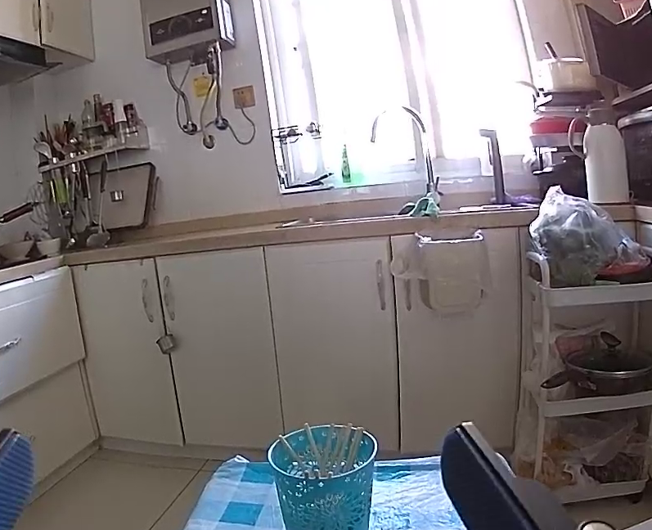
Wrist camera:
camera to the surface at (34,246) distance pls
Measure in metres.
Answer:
It's about 1.91m away.
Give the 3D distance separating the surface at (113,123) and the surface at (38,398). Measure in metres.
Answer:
My estimate is 1.19m.
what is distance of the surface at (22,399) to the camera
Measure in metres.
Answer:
That's 1.30m.
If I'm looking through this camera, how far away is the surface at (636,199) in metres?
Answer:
The surface at (636,199) sits about 1.34m away.
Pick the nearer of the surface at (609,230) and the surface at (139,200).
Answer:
The surface at (609,230) is closer to the camera.
